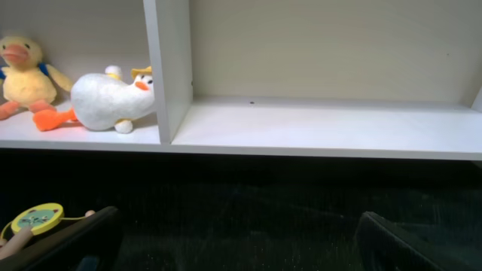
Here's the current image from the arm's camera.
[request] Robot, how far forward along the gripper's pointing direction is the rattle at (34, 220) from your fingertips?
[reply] That'd be 13.1 cm.
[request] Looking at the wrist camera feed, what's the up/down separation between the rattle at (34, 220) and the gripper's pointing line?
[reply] Just 15.1 cm down.
